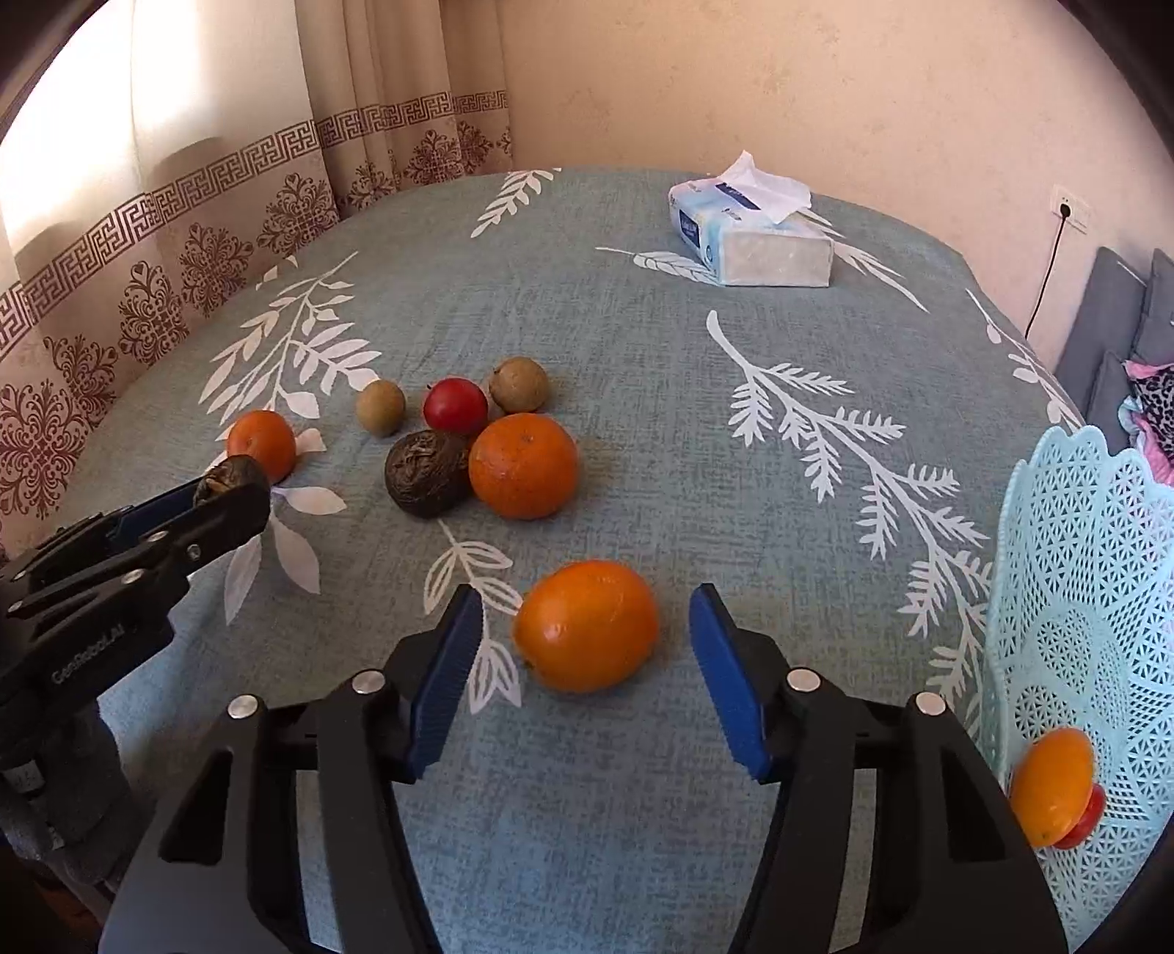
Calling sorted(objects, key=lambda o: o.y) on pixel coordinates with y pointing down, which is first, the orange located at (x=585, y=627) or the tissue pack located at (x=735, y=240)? The tissue pack.
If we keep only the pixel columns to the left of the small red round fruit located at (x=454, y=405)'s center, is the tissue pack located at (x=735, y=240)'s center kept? No.
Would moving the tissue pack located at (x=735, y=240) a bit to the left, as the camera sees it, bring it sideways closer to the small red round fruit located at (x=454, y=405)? Yes.
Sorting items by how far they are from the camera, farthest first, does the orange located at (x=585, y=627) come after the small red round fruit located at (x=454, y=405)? Yes.
